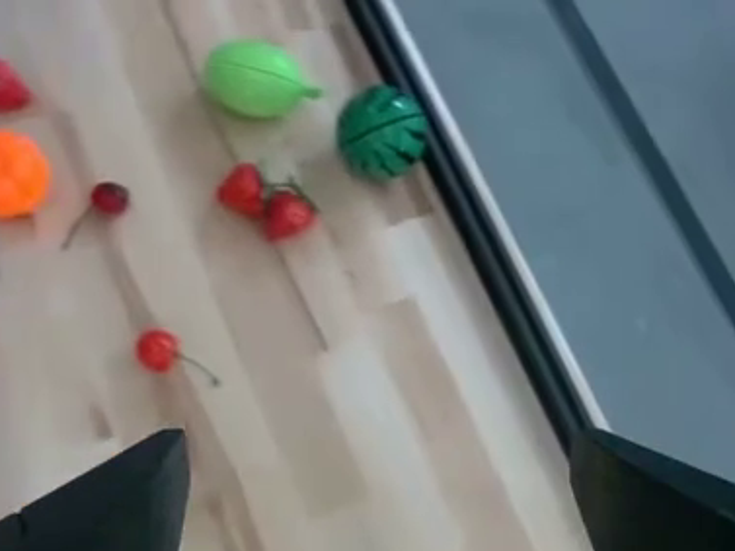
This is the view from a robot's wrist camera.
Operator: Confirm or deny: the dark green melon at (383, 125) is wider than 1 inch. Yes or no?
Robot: Yes
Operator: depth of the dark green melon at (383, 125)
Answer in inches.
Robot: Around 16.4 inches
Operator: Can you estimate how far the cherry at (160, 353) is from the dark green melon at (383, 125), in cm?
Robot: Around 20.4 centimetres
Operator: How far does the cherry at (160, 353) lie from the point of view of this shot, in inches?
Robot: Around 15.1 inches
